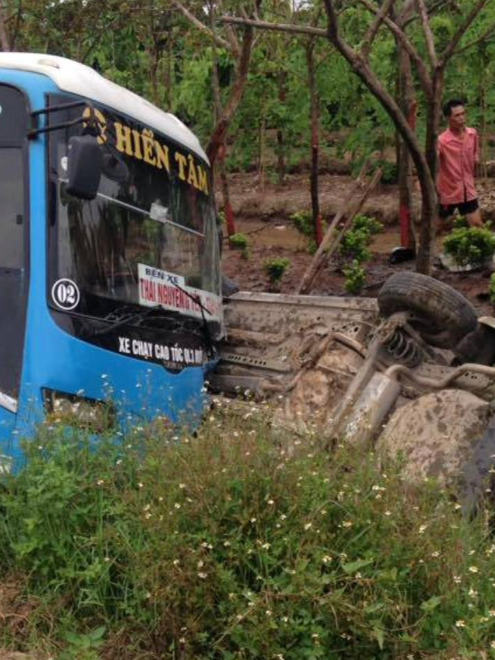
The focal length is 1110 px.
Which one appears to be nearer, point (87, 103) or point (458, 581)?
point (458, 581)

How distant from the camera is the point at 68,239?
19.8 ft

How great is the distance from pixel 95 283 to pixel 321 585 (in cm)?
269

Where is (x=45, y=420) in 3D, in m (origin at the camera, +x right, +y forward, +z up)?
(-1.02, 5.58, -0.46)

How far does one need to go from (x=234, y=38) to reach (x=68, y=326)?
5909 millimetres

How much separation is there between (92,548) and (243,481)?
30.5 inches

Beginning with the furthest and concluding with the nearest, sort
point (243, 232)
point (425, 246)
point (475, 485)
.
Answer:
1. point (243, 232)
2. point (425, 246)
3. point (475, 485)

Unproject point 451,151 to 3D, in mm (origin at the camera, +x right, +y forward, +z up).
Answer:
(2070, 11572, 1803)

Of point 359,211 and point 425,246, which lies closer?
point 425,246

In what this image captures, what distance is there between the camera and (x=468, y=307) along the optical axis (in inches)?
275

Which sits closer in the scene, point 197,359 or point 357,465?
point 357,465

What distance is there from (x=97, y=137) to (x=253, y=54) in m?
8.94

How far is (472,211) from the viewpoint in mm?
12104

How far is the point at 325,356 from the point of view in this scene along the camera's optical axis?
7.08 metres

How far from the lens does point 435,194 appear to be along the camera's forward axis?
983 centimetres

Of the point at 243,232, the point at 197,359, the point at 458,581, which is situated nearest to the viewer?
the point at 458,581

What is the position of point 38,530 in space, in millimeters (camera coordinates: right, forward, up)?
(-922, 4834, -881)

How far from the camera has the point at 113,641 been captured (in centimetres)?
430

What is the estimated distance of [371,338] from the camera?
7.09m

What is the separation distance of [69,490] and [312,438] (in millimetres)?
1124

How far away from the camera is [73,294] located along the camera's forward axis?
19.7ft

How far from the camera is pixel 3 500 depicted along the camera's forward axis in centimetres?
509

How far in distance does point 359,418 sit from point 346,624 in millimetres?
2357
